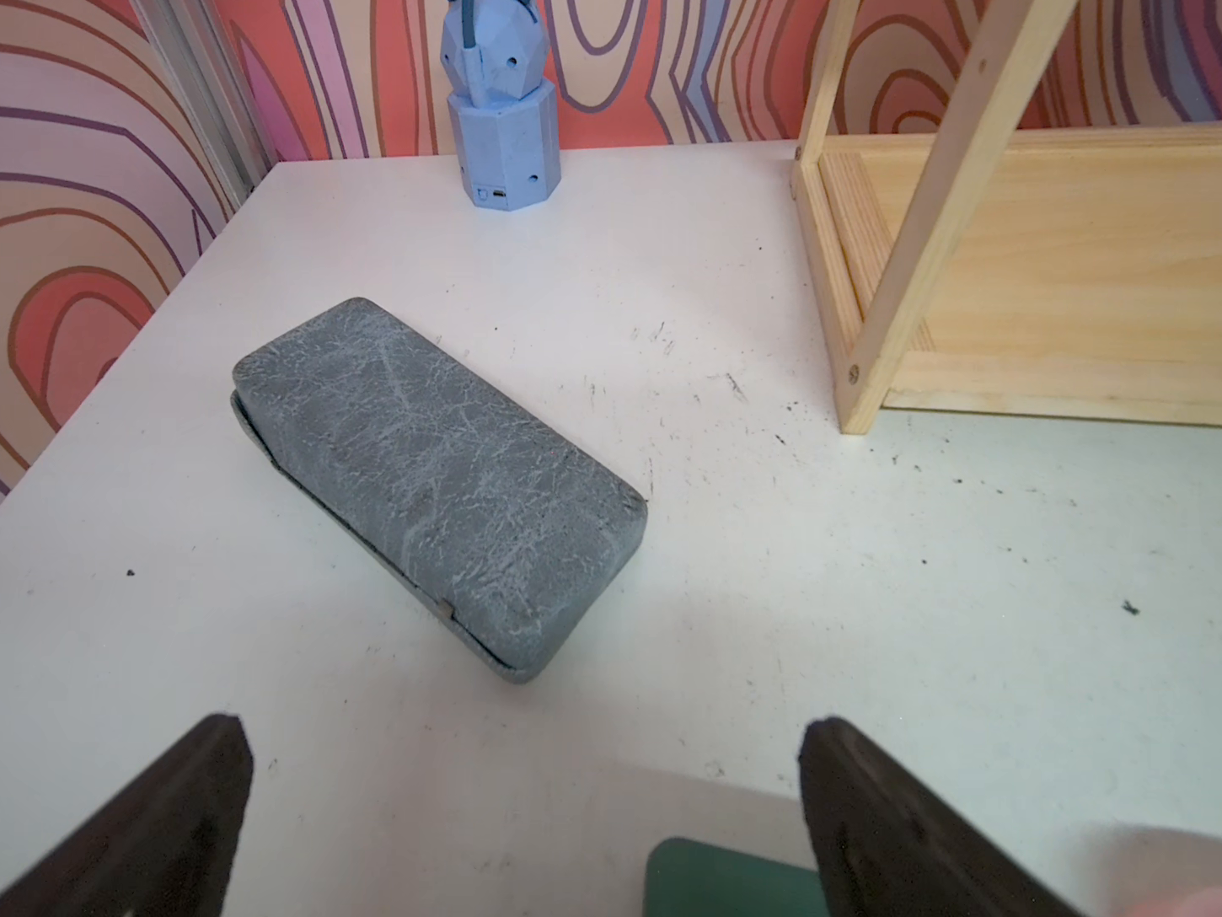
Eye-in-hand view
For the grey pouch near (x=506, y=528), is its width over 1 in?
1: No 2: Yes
2
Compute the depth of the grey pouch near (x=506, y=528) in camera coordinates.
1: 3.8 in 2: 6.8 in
2
